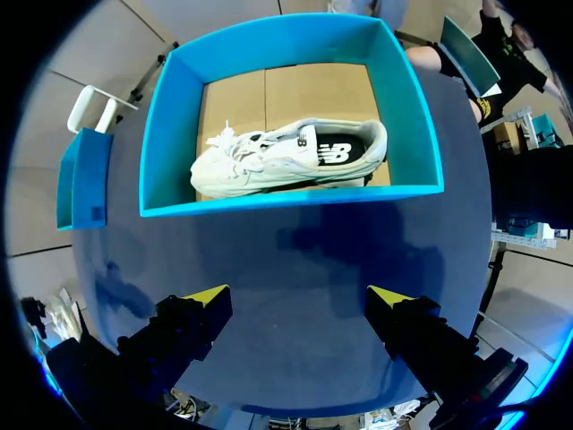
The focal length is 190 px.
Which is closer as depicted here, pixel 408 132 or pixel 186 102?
pixel 408 132

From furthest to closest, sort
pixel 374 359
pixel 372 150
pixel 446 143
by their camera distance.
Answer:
1. pixel 374 359
2. pixel 446 143
3. pixel 372 150

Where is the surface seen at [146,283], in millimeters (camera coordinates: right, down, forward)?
(-391, 162, 346)

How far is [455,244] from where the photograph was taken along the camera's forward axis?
0.957 ft

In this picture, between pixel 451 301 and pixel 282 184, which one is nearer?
pixel 282 184

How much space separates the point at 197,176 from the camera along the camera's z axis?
9.81 inches

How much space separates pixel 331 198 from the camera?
0.179m

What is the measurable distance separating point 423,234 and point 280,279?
276 millimetres

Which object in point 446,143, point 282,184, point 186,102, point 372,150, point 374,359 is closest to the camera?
point 372,150

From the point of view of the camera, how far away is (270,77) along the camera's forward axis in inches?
11.63

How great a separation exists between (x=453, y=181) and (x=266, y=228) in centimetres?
38.6

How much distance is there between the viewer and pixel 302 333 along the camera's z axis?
1.059 ft

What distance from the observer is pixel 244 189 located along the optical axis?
237mm

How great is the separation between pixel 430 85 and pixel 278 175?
43.3 centimetres

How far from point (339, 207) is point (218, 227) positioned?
218mm

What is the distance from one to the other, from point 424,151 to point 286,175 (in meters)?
0.172

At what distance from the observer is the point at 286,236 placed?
31.4 cm

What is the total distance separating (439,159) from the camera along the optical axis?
16.2 cm

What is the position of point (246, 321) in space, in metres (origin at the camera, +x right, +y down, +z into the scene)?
(-0.104, 0.202, 0.329)

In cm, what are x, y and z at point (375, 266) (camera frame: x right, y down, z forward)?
(13.5, 8.1, 30.7)

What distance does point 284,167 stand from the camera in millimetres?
196

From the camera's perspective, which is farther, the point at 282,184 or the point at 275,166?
the point at 282,184

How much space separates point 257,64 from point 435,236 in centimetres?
49.0
